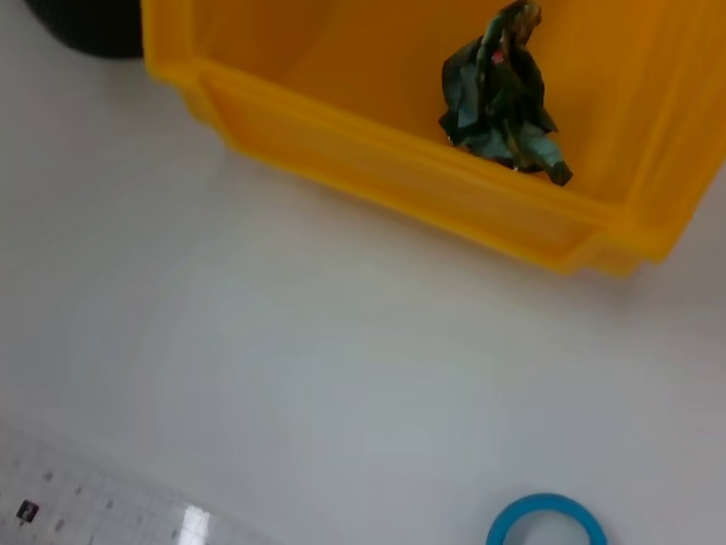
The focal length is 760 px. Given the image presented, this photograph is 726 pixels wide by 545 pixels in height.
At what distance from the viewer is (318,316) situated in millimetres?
241

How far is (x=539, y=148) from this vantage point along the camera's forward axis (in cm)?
22.0

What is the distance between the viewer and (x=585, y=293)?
0.239m

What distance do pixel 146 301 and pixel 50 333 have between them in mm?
31

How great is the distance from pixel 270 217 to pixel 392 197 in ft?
0.166

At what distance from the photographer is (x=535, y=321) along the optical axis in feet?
0.778

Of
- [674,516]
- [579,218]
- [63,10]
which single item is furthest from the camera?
[63,10]

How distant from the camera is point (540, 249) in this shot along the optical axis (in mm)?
209

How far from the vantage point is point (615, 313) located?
0.237 metres

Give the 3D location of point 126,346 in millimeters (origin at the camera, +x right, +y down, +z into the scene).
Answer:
(-73, 23, 241)

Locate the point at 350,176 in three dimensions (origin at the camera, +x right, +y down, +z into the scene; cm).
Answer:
(-0.4, -2.7, 22.0)

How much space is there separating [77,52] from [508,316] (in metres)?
0.177

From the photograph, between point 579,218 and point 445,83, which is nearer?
point 579,218

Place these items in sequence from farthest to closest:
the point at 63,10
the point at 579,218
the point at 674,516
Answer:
the point at 63,10 → the point at 674,516 → the point at 579,218

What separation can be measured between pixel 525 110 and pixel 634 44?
60mm

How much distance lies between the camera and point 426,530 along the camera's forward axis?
8.60 inches

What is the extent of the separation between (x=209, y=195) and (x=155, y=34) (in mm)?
70

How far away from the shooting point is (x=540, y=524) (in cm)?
21.8

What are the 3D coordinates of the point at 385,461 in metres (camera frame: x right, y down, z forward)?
(0.007, 0.056, 0.225)

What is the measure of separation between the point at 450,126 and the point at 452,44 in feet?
0.140

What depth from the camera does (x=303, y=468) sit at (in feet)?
0.741

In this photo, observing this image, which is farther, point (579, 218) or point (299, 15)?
point (299, 15)

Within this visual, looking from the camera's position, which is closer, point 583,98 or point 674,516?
point 674,516
